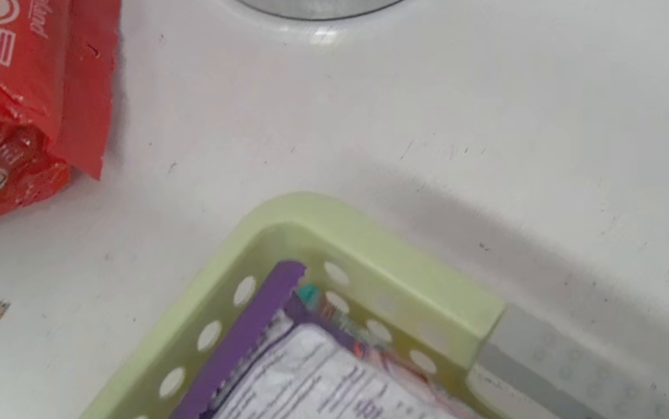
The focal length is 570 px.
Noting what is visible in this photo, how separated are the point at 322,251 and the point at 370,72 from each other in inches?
6.62

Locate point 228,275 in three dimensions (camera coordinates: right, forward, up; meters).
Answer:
(-0.028, 0.149, -0.017)

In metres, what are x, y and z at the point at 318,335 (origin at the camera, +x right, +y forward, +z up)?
(-0.004, 0.139, -0.030)

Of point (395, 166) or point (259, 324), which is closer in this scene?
point (259, 324)

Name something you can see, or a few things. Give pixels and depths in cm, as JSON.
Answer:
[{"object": "basket", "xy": [344, 220], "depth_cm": 14.9}]

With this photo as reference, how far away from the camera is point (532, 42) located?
30.4cm

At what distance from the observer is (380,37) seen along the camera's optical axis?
1.017ft

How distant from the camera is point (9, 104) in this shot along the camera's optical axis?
0.689ft

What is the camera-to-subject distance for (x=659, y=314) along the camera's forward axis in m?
0.229

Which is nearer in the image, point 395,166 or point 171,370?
point 171,370

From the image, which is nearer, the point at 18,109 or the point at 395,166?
the point at 18,109

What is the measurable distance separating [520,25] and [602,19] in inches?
1.49

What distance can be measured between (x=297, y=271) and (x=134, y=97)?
7.14 inches

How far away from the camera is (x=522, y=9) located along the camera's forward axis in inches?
12.41

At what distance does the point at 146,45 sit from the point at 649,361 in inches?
10.63

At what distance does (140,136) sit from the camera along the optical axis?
0.920 ft

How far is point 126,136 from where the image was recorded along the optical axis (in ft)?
0.919

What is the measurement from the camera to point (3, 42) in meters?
0.223
